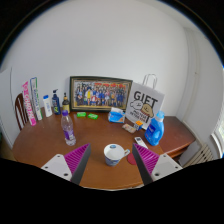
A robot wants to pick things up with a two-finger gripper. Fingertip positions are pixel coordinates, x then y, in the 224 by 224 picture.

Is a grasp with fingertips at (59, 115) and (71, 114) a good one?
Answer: Yes

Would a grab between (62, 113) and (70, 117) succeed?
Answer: Yes

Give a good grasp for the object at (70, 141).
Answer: [[60, 117], [70, 115]]

